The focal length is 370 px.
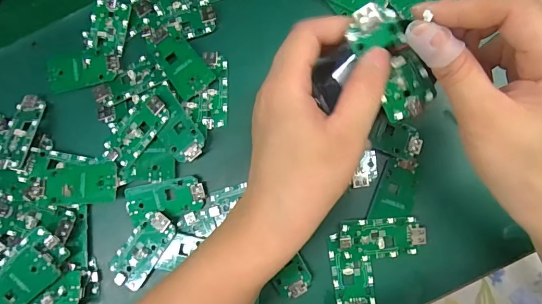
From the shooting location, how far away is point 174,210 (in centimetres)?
30.8

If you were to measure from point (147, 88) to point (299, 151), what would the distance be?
0.187 m

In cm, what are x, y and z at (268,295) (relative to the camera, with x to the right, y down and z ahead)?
(-0.2, 11.1, 29.1)

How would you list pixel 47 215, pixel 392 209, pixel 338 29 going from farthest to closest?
pixel 47 215, pixel 392 209, pixel 338 29

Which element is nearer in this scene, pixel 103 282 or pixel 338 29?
pixel 338 29

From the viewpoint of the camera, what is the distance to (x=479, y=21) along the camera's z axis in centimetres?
15.9

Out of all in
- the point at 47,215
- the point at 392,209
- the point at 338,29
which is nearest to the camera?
the point at 338,29

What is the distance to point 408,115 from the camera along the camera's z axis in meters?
0.201

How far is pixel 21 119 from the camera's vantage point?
1.057ft

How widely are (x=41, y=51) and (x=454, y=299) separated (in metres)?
0.425

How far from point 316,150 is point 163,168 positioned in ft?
0.561

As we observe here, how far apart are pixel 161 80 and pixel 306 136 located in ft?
0.588

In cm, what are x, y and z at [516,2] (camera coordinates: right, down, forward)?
(10.5, -6.4, 14.9)

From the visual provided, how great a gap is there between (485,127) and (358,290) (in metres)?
0.168

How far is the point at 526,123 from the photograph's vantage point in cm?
15.7

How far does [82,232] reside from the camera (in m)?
0.312

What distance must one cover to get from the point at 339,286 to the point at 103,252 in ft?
0.626

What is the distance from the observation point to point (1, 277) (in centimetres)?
29.6

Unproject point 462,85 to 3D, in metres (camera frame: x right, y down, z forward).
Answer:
(0.092, -0.032, 0.171)

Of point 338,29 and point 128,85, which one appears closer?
point 338,29

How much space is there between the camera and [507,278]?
0.355m

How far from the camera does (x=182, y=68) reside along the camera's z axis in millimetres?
303

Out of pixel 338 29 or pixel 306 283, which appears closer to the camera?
pixel 338 29
